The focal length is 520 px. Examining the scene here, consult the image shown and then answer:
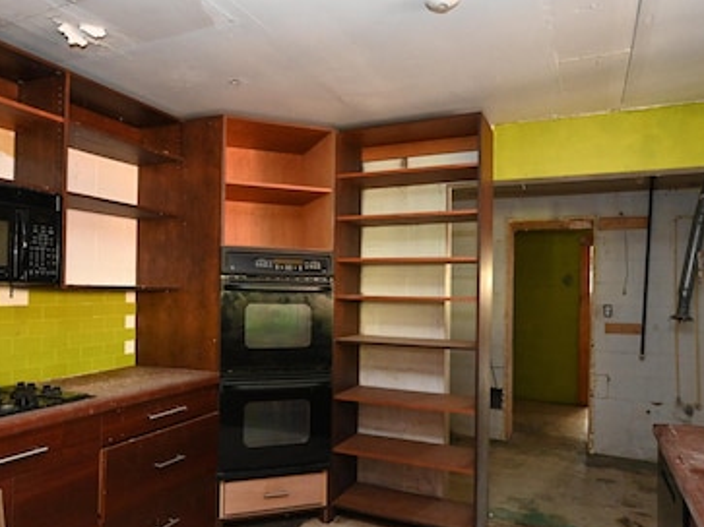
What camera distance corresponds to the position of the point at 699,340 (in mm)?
4332

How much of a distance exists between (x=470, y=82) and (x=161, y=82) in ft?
4.89

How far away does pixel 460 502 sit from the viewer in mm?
3102

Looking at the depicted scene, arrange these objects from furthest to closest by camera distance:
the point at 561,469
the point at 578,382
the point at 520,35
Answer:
the point at 578,382
the point at 561,469
the point at 520,35

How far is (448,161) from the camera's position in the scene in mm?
3296

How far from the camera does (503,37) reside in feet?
7.02

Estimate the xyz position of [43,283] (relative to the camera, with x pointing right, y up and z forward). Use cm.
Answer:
(-131, -9, 213)

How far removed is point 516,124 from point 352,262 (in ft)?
4.17

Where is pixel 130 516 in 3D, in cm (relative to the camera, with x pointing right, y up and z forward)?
(-97, -111, 219)

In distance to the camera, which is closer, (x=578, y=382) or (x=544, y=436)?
(x=544, y=436)

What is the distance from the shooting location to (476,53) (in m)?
2.27

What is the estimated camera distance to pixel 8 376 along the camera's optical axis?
91.4 inches

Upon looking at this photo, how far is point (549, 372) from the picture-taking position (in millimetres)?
6668

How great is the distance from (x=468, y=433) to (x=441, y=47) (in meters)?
3.79

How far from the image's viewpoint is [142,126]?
3058 mm

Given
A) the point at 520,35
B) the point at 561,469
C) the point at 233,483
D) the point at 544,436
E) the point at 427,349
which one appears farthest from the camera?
the point at 544,436

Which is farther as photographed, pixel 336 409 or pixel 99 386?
pixel 336 409

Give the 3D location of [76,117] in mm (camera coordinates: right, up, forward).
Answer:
(-1414, 744, 2633)

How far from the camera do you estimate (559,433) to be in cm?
520

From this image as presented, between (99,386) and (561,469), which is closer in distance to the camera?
(99,386)

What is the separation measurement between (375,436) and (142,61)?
2.49 m

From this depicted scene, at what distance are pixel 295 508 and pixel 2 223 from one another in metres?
2.08

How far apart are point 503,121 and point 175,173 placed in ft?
6.36
